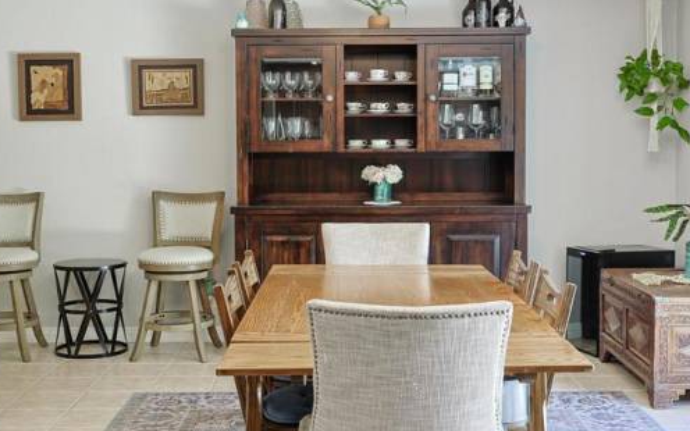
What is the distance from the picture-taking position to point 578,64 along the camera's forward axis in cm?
530

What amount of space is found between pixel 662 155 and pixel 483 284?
8.69ft

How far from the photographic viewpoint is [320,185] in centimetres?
530

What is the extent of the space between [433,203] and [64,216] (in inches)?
93.9

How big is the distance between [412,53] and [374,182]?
0.85 m

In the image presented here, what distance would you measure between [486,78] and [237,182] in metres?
1.64

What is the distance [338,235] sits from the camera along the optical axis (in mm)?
3836

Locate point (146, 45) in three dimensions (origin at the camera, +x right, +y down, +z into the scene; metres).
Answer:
(-1.28, -1.10, 5.26)

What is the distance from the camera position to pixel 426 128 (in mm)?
4929

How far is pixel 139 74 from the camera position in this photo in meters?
5.25

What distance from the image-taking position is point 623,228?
5400 millimetres

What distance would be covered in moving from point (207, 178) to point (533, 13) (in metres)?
2.36

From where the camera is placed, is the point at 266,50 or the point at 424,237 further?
the point at 266,50

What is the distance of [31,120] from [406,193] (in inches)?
97.4

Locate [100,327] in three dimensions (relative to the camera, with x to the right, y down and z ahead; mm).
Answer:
(-1487, 680, 5051)

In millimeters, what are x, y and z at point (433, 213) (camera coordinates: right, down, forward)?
(521, -14, 4874)

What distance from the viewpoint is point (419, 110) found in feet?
16.1

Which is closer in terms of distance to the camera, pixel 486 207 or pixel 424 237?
pixel 424 237

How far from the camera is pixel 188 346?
205 inches

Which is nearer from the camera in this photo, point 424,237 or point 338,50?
point 424,237

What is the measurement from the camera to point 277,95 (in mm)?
4918
